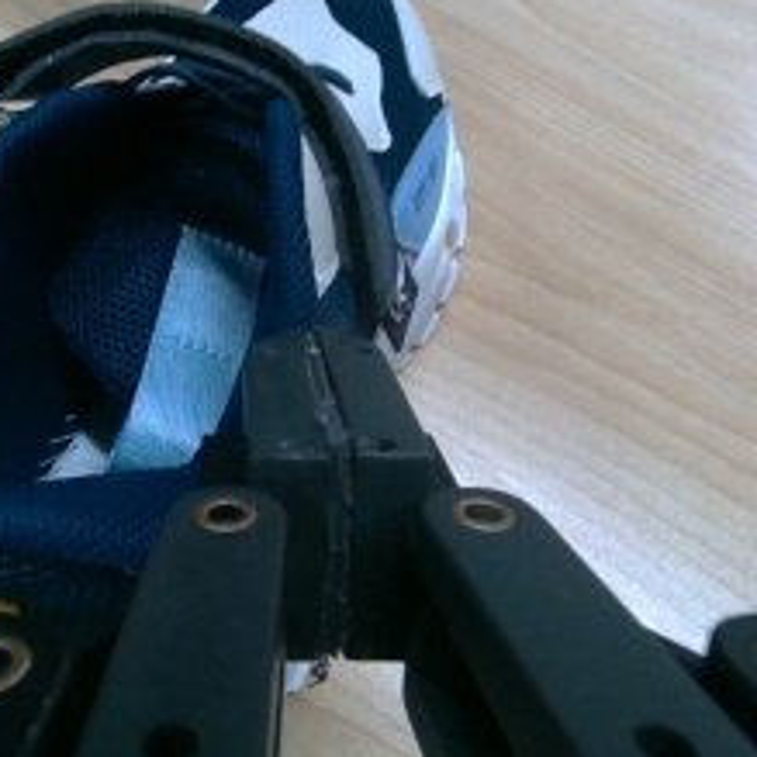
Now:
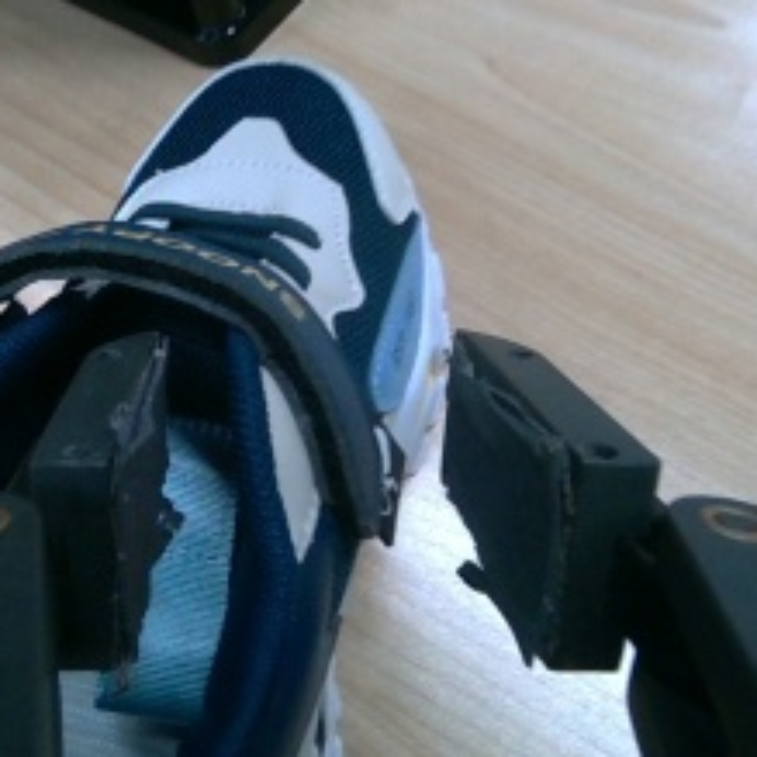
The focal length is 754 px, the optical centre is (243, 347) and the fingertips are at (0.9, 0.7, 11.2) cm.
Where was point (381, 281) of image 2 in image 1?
[407, 138]
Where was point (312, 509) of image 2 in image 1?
[333, 265]
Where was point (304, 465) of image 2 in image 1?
[329, 225]
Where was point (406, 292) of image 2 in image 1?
[429, 155]
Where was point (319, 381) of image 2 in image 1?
[349, 146]
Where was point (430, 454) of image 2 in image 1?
[440, 331]
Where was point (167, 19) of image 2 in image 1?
out of view
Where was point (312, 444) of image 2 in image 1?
[337, 207]
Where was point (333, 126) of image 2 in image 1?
[373, 6]
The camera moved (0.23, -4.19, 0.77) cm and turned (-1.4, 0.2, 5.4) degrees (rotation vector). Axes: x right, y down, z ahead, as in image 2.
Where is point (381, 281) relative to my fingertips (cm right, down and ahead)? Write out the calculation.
Match in image 1: (407, 138)
Lens distortion: small
With the camera's turn undone = (407, 138) rotated by (1.4, -0.2, -5.4) degrees = (384, 104)
Disparity in y = 104 − 281 = -177 px
Pixels from centre = 104 − 347 = -243 px
Depth = (focal length × move down − pixels from centre × move ahead) ÷ disparity = (754 × (-4.19) − (-243) × 0.77) ÷ (-177) = (-3159.26 − (-187.11)) ÷ (-177) = -2972.15 ÷ (-177) = 16.8 cm
Right of the camera = (x − centre x) × depth ÷ focal length = (381 − 243) × 16.8 ÷ 754 = 3.1 cm
Down from the camera = (y − centre y) × depth ÷ focal length = (281 − 347) × 16.8 ÷ 754 = -1.5 cm
Offset = (right, down, depth) − fingertips = (3.1, -1.5, 16.8) − (0.9, 0.7, 11.2) = (2.2, -2.2, 5.6) cm
Between the fingers? no
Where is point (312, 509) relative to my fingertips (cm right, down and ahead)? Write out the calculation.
Match in image 1: (333, 265)
Lens distortion: small
With the camera's turn undone = (333, 265) rotated by (1.4, -0.2, -5.4) degrees = (322, 238)
Disparity in y = 238 − 509 = -271 px
Pixels from centre = 238 − 347 = -109 px
Depth = (focal length × move down − pixels from centre × move ahead) ÷ disparity = (754 × (-4.19) − (-109) × 0.77) ÷ (-271) = (-3159.26 − (-83.93)) ÷ (-271) = -3075.33 ÷ (-271) = 11.3 cm
Right of the camera = (x − centre x) × depth ÷ focal length = (312 − 243) × 11.3 ÷ 754 = 1.0 cm
Down from the camera = (y − centre y) × depth ÷ focal length = (509 − 347) × 11.3 ÷ 754 = 2.4 cm
Offset = (right, down, depth) − fingertips = (1.0, 2.4, 11.3) − (0.9, 0.7, 11.2) = (0.1, 1.7, 0.1) cm
Between the fingers? maybe
